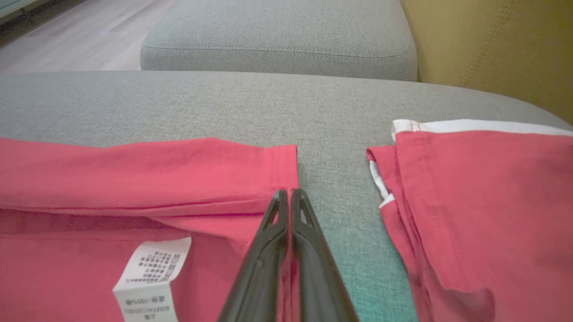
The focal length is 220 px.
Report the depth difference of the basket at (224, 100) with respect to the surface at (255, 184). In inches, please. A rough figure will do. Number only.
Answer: Basket not found
I'm trying to tell which is farther from the camera, the grey cushion at (277, 35) or the surface at (494, 226).
Answer: grey cushion at (277, 35)
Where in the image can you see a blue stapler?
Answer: Not in this picture
Need the closer of the surface at (173, 152) and the surface at (120, 109) to the camera.
Answer: surface at (173, 152)
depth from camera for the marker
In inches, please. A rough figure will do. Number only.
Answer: No marker in this image
How far apart are the white care label at (147, 277) and the surface at (472, 109) in real space, point to point, in inches? A rough figure will do. Number only.
Answer: 12
Compared with the surface at (143, 95), is the surface at (57, 14) farther from the camera?
Answer: Yes
